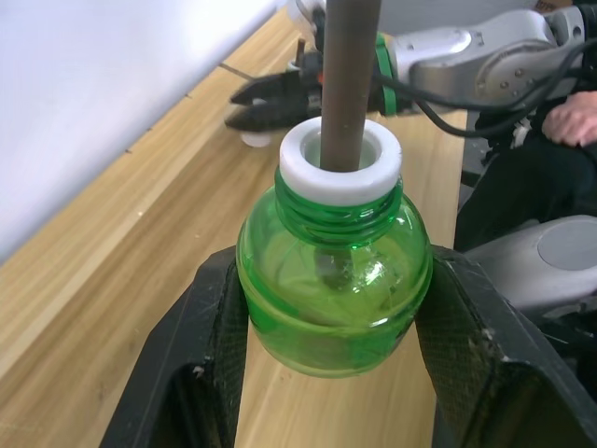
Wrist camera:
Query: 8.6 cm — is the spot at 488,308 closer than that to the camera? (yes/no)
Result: yes
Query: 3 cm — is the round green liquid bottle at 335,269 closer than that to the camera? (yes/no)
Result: no
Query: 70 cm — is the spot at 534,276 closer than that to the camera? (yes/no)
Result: yes
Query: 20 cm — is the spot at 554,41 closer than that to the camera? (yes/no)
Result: no
